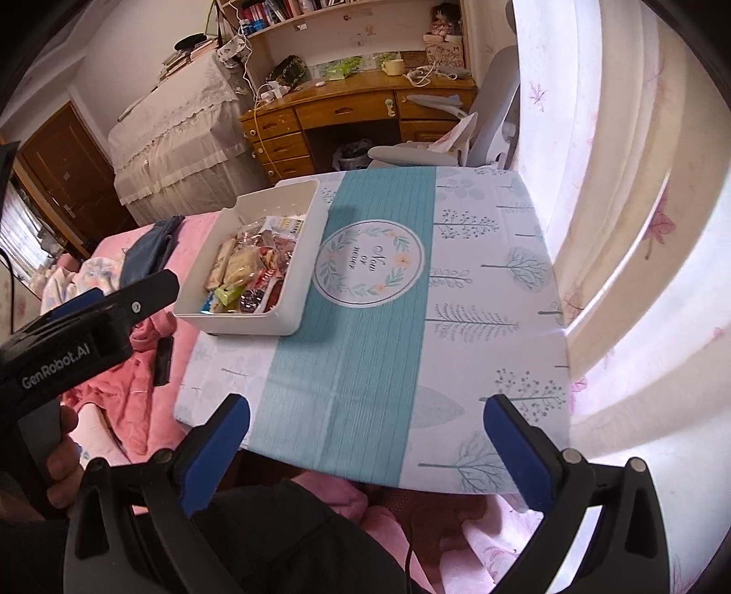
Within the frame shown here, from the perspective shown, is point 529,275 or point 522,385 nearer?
point 522,385

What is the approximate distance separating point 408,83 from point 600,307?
116.4 cm

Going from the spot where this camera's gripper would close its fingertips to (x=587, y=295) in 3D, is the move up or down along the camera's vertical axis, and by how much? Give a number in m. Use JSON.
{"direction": "up", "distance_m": 0.062}

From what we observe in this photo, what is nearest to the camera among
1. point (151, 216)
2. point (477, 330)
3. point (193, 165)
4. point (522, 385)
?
point (522, 385)

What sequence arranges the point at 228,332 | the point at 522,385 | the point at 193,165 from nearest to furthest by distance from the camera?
the point at 522,385, the point at 228,332, the point at 193,165

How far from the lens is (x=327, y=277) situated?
1.631 feet

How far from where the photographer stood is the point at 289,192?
549 millimetres

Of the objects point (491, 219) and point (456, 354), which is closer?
point (456, 354)

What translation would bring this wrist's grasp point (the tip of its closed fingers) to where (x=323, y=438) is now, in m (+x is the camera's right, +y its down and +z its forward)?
(-0.061, 0.136, 0.231)

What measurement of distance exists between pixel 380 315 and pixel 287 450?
251 millimetres

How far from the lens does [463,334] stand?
1.298 feet

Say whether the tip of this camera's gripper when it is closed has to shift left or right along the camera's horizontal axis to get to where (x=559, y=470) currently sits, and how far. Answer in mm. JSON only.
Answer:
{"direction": "right", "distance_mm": 57}

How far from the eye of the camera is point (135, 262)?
860 millimetres

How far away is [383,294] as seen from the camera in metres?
0.457

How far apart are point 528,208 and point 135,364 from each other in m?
1.174

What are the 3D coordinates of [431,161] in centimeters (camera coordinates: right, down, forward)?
(16.1, -38.3, 61.4)

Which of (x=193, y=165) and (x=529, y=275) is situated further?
(x=193, y=165)

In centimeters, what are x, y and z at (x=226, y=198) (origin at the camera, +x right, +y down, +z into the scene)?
(-90.3, -75.3, 152.6)

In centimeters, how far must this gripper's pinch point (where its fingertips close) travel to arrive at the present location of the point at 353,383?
27.1

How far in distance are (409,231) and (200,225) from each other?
896mm

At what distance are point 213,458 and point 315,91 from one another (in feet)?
5.035

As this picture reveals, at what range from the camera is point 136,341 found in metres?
0.637

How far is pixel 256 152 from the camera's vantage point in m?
1.315

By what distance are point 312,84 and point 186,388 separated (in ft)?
5.299

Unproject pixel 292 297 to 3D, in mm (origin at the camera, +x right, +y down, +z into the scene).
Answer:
(-114, -27, 417)

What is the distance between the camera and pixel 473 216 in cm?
50.6

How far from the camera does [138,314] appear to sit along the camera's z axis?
0.314ft
